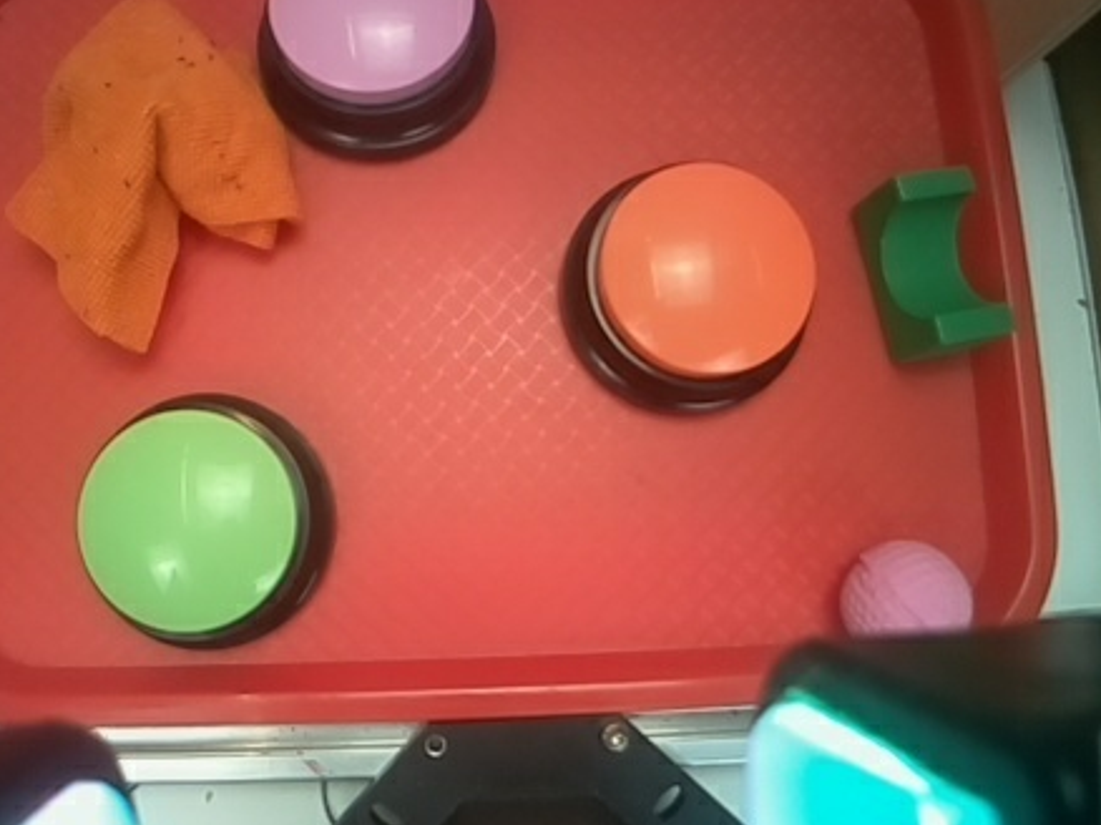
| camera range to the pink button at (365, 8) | 28.2 centimetres. |
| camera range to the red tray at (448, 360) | 30.2 centimetres. |
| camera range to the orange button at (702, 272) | 27.1 centimetres. |
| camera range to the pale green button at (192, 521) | 25.0 centimetres. |
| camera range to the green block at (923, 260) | 29.4 centimetres. |
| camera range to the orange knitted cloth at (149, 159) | 27.5 centimetres. |
